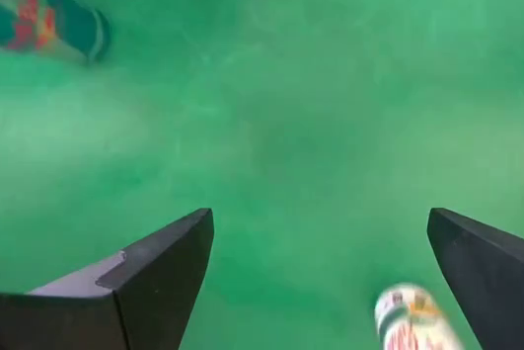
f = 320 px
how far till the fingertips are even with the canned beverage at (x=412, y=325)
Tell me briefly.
I'd say 0.093 metres.
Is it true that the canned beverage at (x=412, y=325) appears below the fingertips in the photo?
Yes.
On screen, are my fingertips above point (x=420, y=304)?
Yes.
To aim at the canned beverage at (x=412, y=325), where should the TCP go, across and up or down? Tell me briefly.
Translate 0.077 metres right and 0.141 metres down.
